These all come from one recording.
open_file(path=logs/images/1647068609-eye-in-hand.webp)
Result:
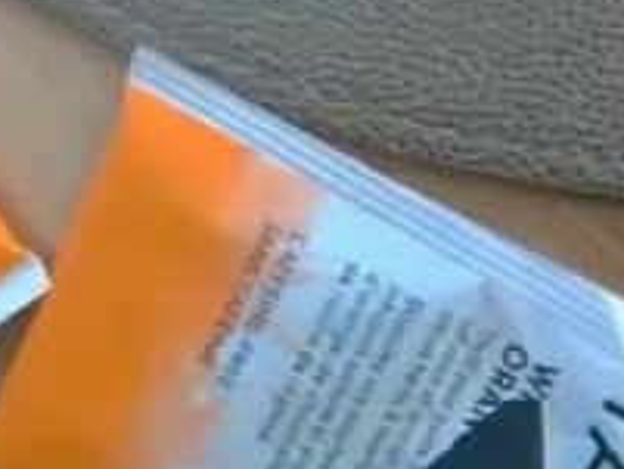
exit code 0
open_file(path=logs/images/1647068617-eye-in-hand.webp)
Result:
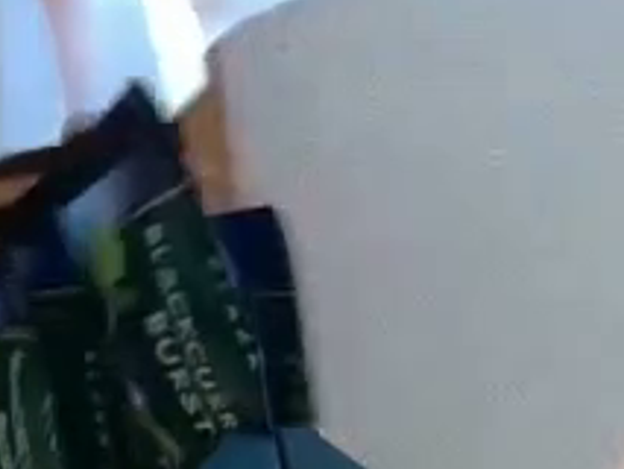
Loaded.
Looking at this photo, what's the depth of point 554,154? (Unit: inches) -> Roughly 8.3 inches.
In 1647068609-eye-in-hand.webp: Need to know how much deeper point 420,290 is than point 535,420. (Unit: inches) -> Roughly 1.2 inches.
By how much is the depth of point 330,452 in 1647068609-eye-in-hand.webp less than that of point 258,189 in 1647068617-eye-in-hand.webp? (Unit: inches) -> 2.8 inches.
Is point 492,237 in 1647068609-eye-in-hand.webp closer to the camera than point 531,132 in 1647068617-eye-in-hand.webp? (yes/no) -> Yes.
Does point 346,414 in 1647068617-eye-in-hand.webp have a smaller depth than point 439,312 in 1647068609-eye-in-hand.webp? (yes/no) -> No.
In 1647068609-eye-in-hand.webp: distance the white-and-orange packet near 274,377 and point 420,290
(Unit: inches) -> Roughly 0.9 inches.
